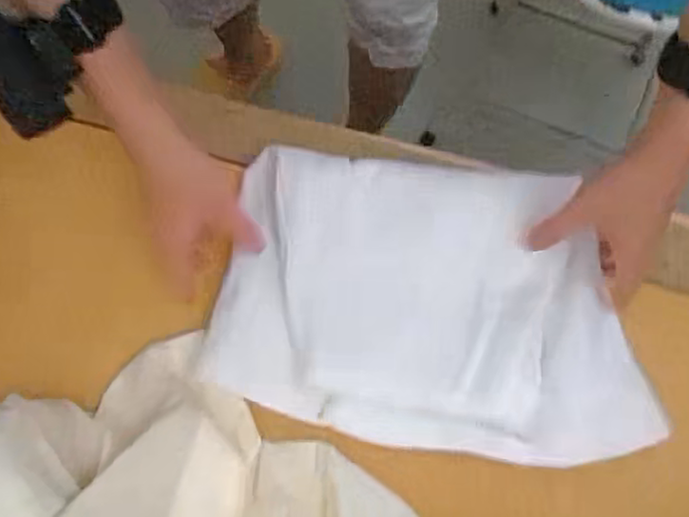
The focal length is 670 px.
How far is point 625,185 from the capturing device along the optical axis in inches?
17.55

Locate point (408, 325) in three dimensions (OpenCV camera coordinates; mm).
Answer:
(48, 51, 506)

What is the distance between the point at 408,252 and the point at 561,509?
0.240 m

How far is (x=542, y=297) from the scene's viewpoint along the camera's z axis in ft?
1.716

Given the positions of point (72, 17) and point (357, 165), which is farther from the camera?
point (357, 165)

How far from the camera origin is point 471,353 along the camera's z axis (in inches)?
19.44

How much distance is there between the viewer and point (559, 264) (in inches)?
20.83

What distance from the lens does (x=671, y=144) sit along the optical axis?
16.37 inches

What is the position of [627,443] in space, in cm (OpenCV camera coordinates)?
(21.3, 13.9, 50.5)

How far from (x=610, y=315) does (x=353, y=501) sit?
0.820 ft

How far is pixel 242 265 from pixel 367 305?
0.336ft

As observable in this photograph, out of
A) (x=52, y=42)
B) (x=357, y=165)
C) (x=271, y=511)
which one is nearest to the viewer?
(x=52, y=42)

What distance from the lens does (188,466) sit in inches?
19.16

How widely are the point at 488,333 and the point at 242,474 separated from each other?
212 millimetres

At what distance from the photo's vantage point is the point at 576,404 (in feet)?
1.665

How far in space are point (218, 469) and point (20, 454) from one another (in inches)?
5.32

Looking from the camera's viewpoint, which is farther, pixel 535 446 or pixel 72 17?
pixel 535 446

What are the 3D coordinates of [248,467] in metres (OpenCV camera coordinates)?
(-0.072, 0.158, 0.504)

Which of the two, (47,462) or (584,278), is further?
(584,278)

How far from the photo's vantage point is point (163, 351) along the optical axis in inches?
20.98

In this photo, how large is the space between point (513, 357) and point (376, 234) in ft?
0.466

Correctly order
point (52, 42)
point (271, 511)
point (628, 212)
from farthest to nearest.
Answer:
1. point (271, 511)
2. point (628, 212)
3. point (52, 42)

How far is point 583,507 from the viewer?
21.31 inches
